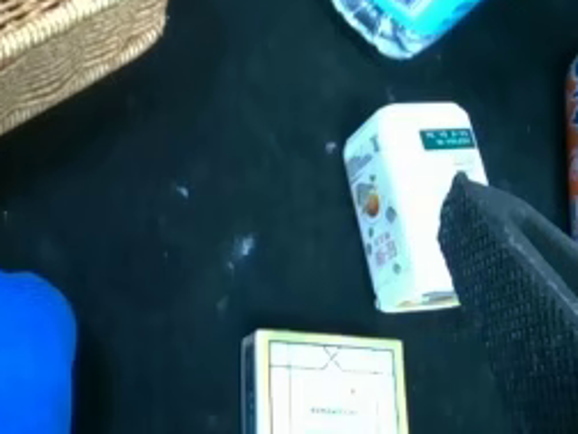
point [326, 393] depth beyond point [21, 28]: 5 centimetres
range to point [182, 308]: 30 centimetres
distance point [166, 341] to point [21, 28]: 13 centimetres
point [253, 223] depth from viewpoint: 32 centimetres
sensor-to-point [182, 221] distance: 31 centimetres
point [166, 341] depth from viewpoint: 29 centimetres
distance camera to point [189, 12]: 35 centimetres
